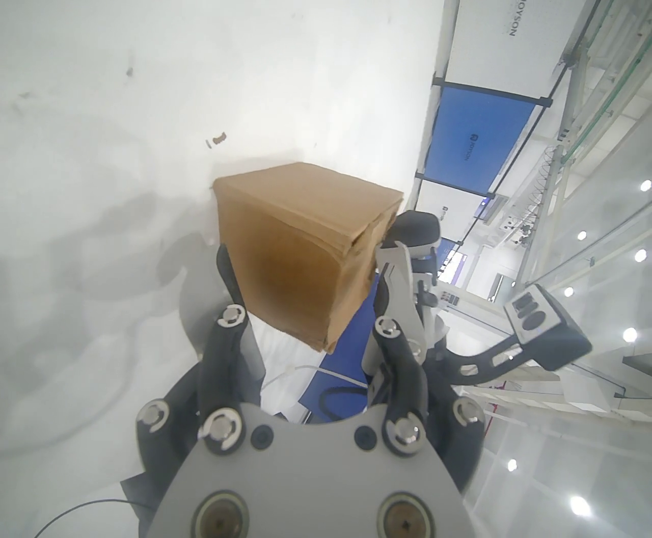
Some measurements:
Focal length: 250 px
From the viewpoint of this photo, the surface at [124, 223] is 0.1 meters away.
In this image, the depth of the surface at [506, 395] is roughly 5.9 meters.
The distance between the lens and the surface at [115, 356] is 0.1 meters.
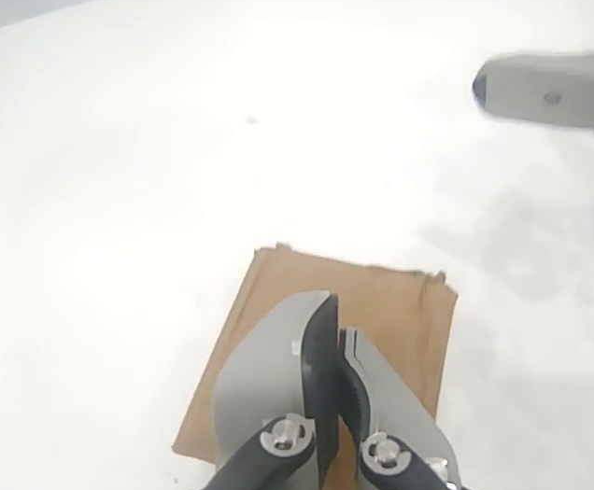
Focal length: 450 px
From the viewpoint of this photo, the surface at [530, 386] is 0.2 meters away.
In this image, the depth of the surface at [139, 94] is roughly 0.4 meters.
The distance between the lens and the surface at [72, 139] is 0.3 meters.
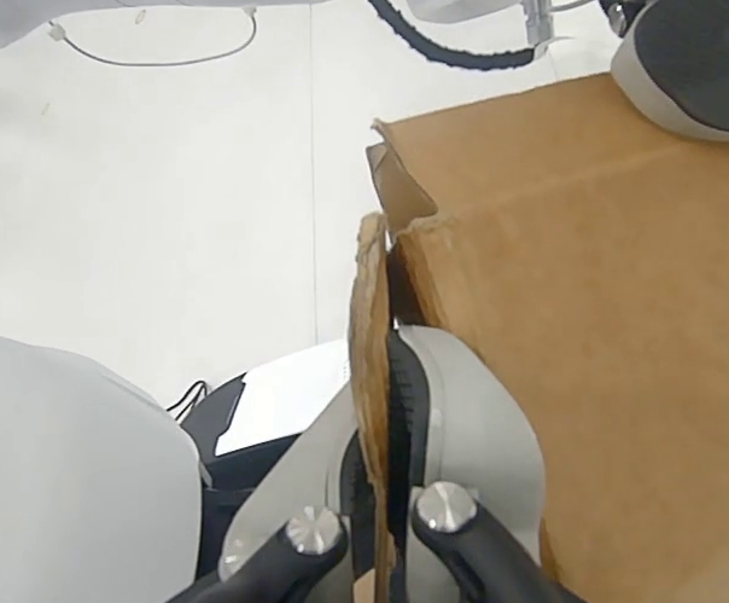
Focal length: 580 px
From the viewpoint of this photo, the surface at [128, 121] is 2.3 meters away.
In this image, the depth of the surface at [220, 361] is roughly 1.5 meters.
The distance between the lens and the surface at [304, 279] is 1.5 meters.
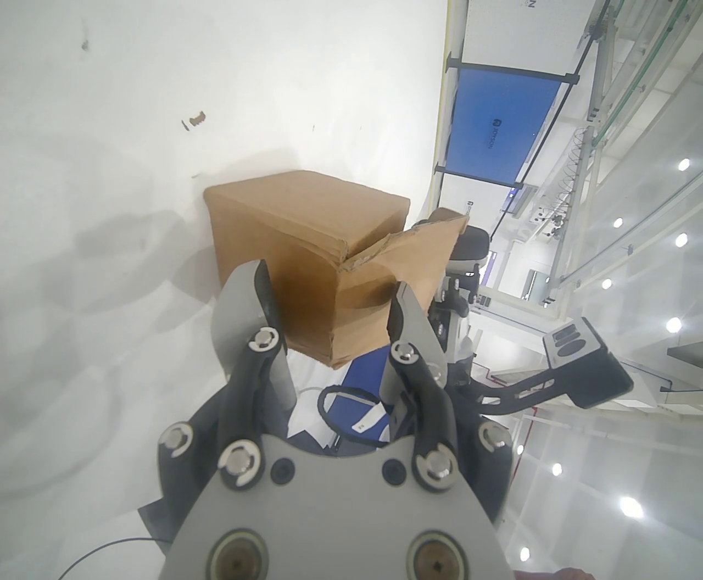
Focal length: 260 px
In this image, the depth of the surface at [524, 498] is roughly 5.6 meters.
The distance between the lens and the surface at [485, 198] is 4.0 meters.
